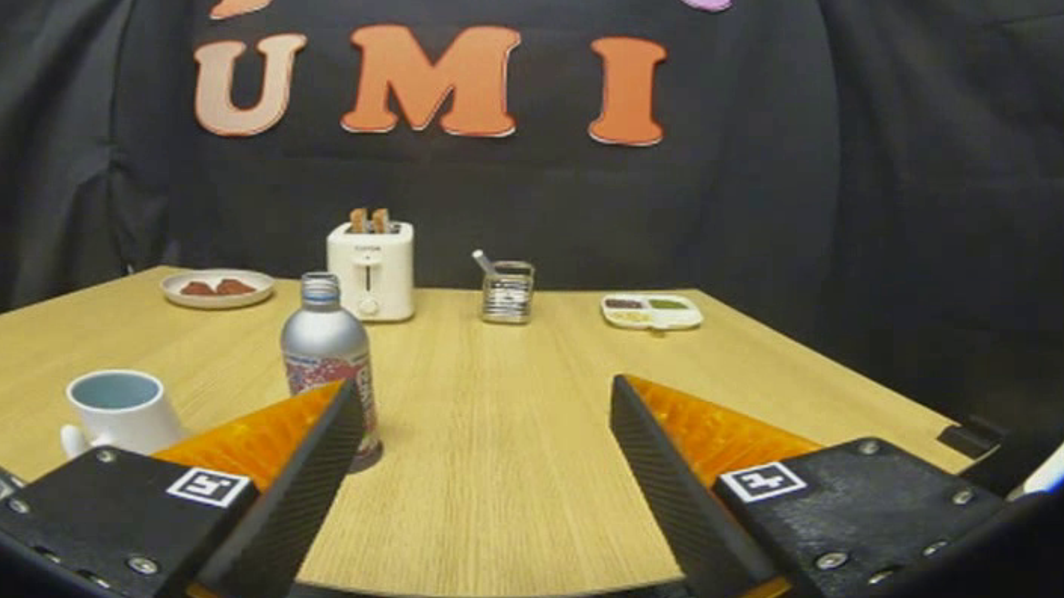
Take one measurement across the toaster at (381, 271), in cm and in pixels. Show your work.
True size ≈ 10.9 cm
Opposite edges: (331, 271), (412, 271)
Apparent size = 412 - 331 = 81 px
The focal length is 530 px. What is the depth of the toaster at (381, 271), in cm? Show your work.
Distance = focal length · true size / apparent size = 530 · 10.9 / 81 = 71.3 cm
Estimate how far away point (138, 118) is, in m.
1.038
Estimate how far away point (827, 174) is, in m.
0.905
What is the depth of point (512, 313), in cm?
71.5
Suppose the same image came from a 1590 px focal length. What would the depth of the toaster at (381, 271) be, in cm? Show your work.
Distance = focal length · true size / apparent size = 1590 · 10.9 / 81 = 214.0 cm
